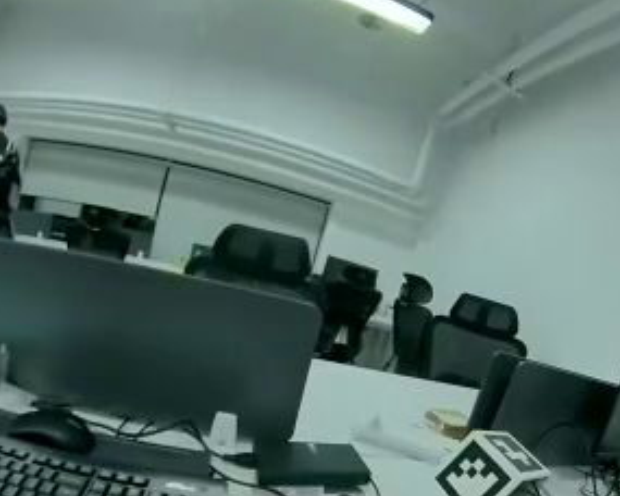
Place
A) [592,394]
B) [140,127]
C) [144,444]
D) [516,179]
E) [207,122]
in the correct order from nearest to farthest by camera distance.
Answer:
[144,444] → [592,394] → [516,179] → [207,122] → [140,127]

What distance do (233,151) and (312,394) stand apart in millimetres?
3085

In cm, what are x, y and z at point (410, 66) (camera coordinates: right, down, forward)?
(88.6, -180.3, 313.0)

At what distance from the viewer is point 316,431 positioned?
0.578 meters

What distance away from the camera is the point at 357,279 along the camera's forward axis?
8.878ft

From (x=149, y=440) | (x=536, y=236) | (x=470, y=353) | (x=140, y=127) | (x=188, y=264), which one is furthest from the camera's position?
(x=140, y=127)

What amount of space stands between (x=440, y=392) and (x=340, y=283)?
1656 mm

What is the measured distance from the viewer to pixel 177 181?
3.607 meters

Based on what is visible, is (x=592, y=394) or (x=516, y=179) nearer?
(x=592, y=394)

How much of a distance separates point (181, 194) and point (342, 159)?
1.733 meters

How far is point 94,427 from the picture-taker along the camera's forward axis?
412 millimetres

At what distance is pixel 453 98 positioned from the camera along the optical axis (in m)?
2.819

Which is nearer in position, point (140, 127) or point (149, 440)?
point (149, 440)

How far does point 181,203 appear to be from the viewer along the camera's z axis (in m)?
3.594

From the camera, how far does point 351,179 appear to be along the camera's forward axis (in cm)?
326.3

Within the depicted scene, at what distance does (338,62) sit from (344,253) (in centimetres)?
196.8

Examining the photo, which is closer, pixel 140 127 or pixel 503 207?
pixel 503 207

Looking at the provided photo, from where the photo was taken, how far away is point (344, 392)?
2.748 feet

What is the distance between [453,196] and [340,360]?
1.927 m

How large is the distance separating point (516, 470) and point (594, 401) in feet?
2.120

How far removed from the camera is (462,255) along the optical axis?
265.6 centimetres

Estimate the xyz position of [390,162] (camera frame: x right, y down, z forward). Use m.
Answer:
(0.789, -0.896, 3.407)

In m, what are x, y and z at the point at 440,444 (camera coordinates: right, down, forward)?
(0.263, 0.392, 0.550)
